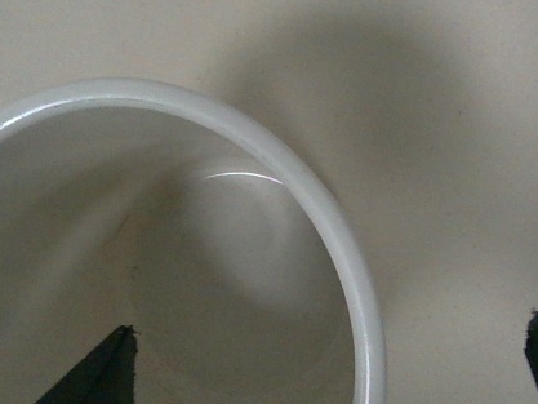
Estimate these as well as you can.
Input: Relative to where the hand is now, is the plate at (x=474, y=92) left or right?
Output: Right
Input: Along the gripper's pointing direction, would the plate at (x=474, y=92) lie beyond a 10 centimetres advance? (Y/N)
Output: N
